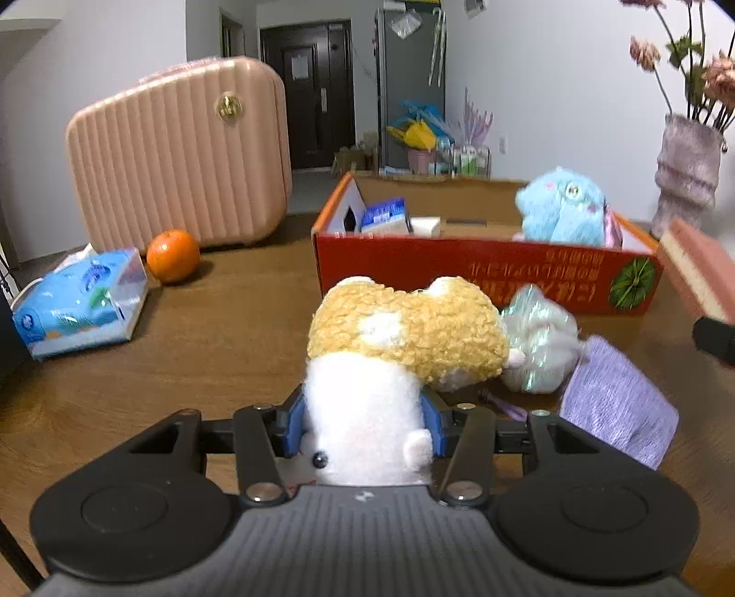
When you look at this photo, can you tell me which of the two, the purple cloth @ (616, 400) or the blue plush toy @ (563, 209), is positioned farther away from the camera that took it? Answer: the blue plush toy
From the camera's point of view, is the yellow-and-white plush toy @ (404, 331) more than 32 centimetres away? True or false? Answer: false
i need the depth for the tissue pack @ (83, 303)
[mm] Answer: 228 millimetres
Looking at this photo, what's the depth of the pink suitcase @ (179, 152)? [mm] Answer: 327 millimetres
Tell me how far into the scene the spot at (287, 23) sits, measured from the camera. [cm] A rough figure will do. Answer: 321 centimetres
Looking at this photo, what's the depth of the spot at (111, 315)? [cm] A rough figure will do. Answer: 24 centimetres
